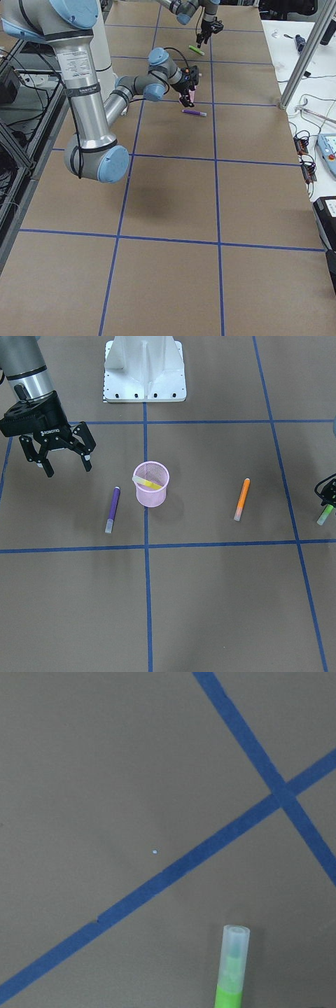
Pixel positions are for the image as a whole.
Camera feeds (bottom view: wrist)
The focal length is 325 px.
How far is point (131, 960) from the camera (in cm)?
19.9
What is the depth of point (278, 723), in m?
0.189
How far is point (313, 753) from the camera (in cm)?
19.2
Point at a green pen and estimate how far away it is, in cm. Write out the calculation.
Position in the image: (231, 973)
Opposite edges: (219, 965), (245, 968)
Span in the image = √((245 - 219)² + (968 - 965)²) = 26 px
True span ≈ 1.5 cm
Distance = focal length × true span / span in the image = 325 × 1.5 / 26 = 18.8 cm
